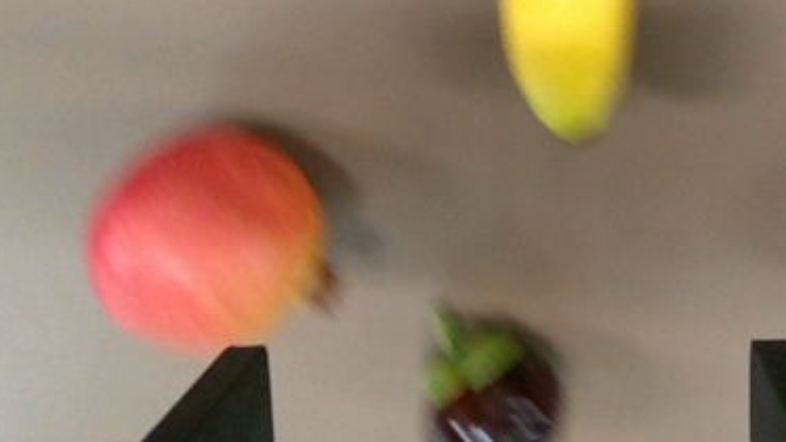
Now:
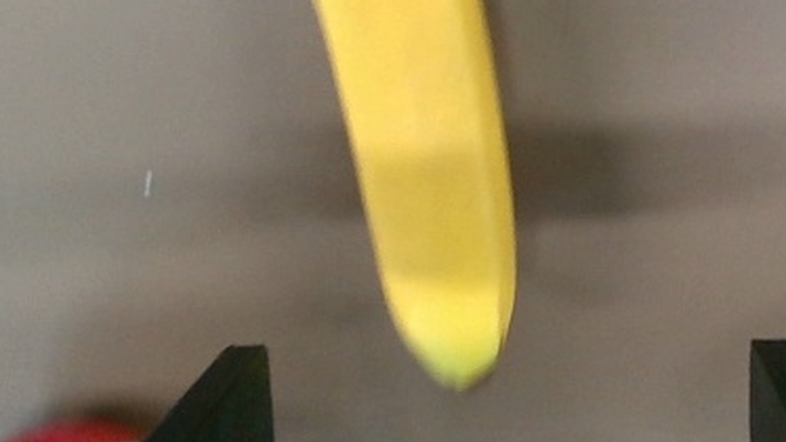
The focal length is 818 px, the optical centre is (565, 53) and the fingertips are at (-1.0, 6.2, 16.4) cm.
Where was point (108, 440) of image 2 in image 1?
[260, 154]
